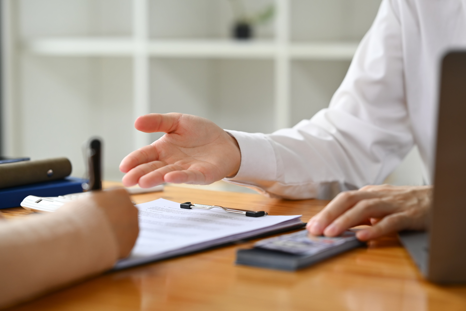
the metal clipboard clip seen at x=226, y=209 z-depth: 38.6 in
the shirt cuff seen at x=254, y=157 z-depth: 44.8 in
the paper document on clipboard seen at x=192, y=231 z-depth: 33.8 in
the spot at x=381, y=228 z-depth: 33.5 in
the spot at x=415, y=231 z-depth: 34.3 in
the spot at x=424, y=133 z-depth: 55.0 in
